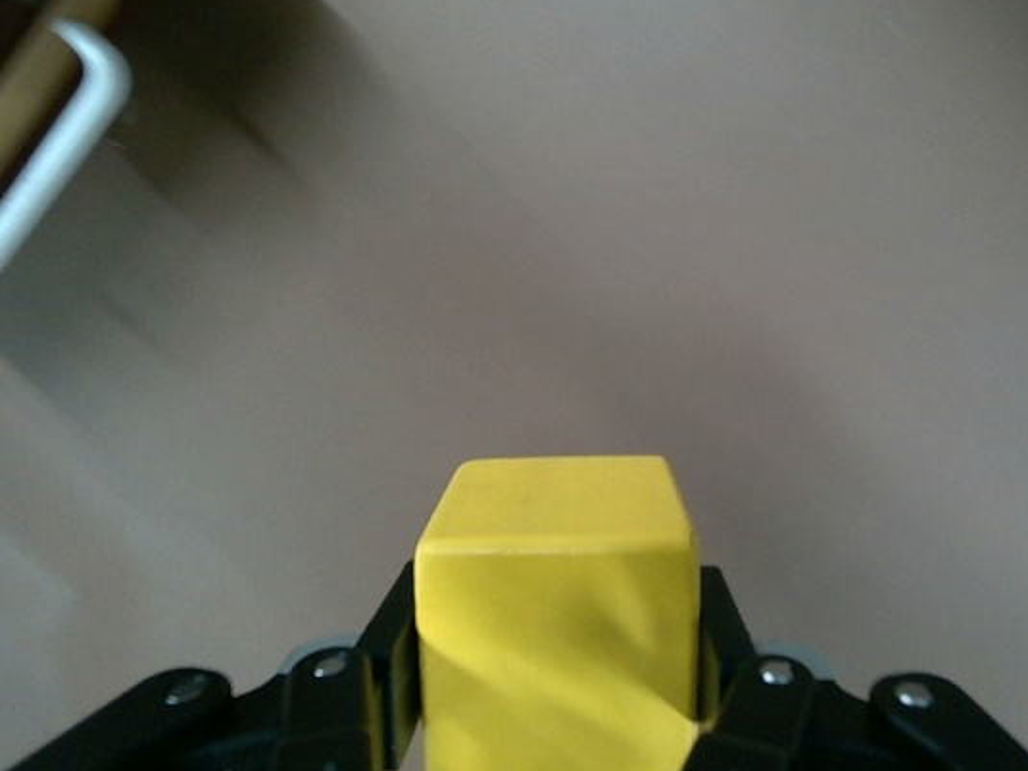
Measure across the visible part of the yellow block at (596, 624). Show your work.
True size ≈ 5.1 cm
Endpoints: (417, 624), (698, 624)
Size in pixels = 698 - 417 = 281 px
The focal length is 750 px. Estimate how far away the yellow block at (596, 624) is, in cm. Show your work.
Distance = focal length · true size / size in pixels = 750 · 5.1 / 281 = 13.6 cm
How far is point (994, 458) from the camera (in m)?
0.470
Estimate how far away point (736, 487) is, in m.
0.494
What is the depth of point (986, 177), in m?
0.437
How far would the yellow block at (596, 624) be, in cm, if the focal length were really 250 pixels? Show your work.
Distance = focal length · true size / size in pixels = 250 · 5.1 / 281 = 4.5 cm
